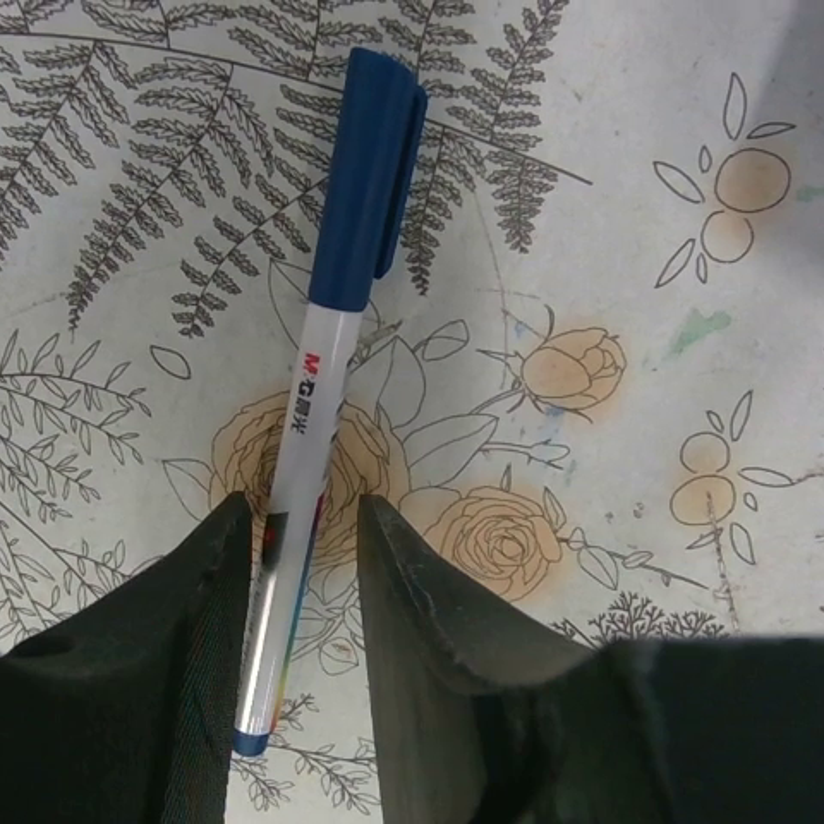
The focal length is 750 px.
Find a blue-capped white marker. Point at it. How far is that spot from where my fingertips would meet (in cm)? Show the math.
Where the fingertips would meet: pixel (305, 512), depth: about 14.9 cm
Blue-capped white marker: pixel (330, 327), depth: about 13.1 cm
Ahead = object depth - fingertip depth = 13.1 - 14.9 = -1.8 cm
Right of the fingertips: about 0.5 cm
Down from the fingertips: about -3.5 cm
Distance = sqrt(ahead^2 + right^2 + down^2) = sqrt((-1.8)^2 + 0.5^2 + (-3.5)^2) = 4.0 cm
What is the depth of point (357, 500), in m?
0.140
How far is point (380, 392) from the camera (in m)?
0.144
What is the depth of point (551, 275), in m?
0.136
